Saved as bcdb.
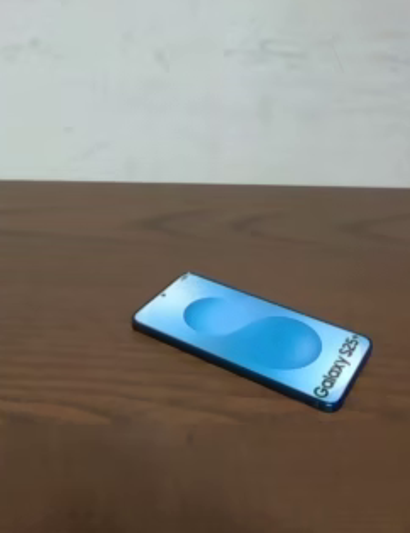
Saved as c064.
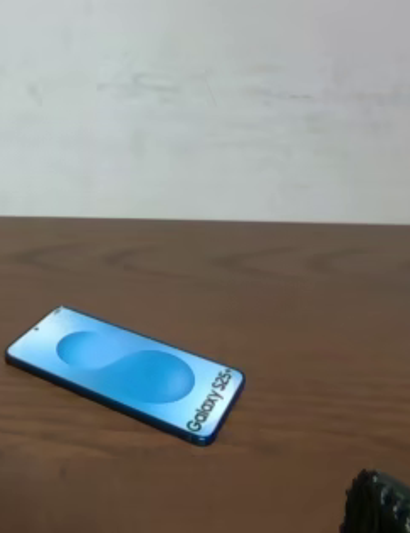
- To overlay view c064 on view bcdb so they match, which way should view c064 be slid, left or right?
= right
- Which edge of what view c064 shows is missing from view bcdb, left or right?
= right
